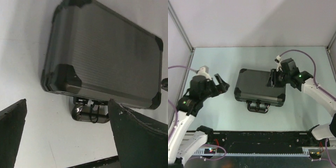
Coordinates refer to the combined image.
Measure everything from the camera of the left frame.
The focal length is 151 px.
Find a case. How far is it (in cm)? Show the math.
Position in the image: (104, 62)
Edges: (99, 100), (114, 11)
Size in the image = √((114 - 99)² + (100 - 11)²) = 90 px
True size ≈ 20.6 cm
Depth = focal length × true size / size in the image = 151 × 20.6 / 90 = 34.6 cm
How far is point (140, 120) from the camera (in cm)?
9.0
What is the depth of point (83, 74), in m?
0.288
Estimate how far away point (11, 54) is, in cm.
32.7
